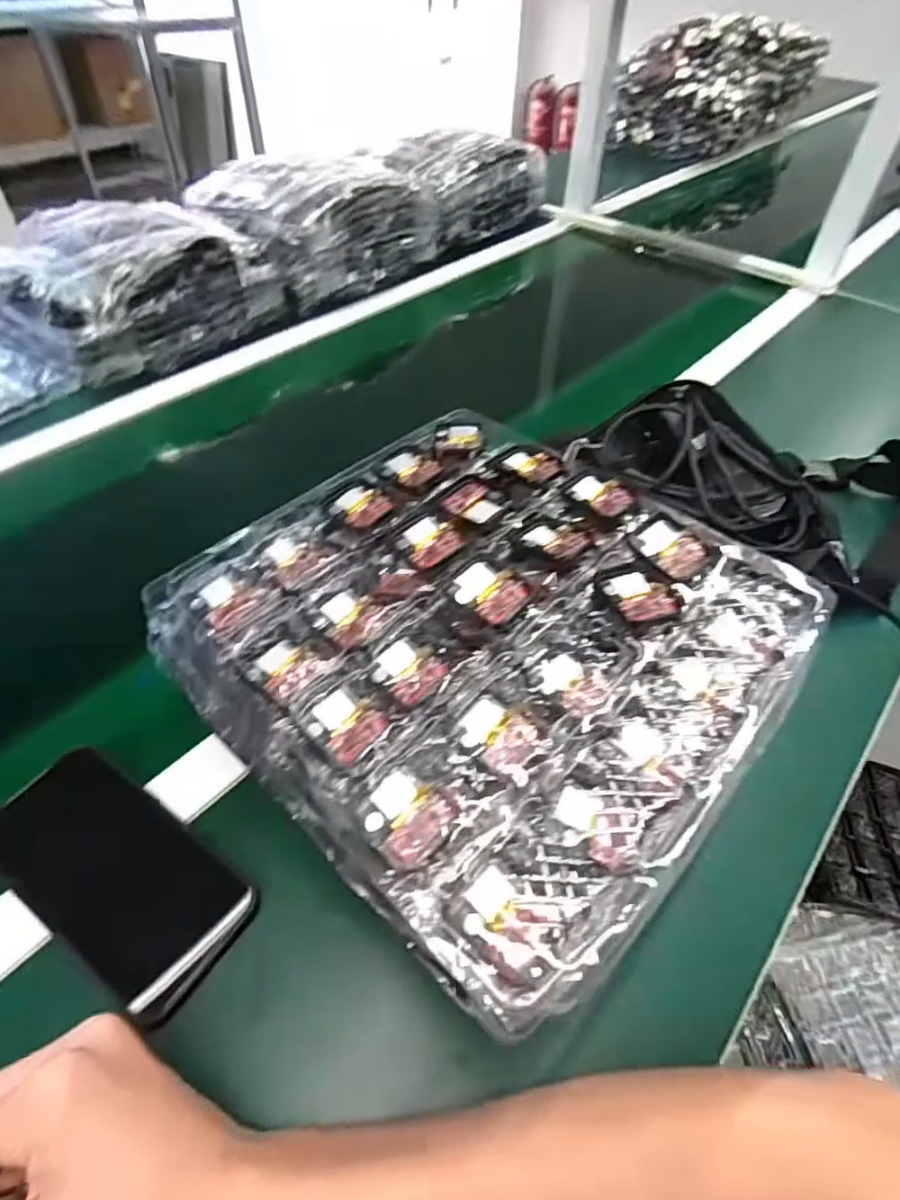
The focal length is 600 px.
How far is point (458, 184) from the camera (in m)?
0.972
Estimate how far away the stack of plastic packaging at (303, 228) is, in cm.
89.4
